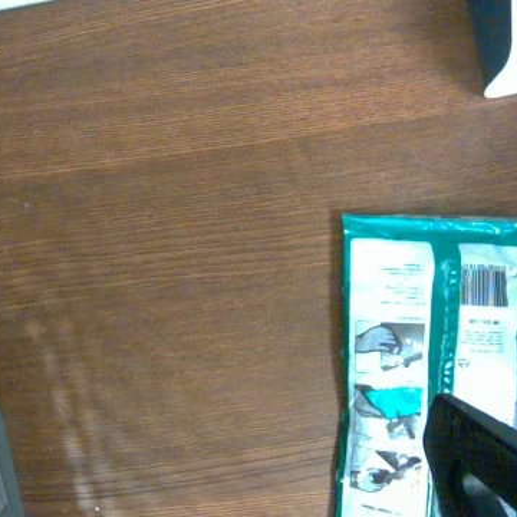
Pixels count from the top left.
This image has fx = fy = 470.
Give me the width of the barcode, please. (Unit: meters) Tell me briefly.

About 0.034 metres.

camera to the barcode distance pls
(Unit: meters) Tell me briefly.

0.345 metres or so.

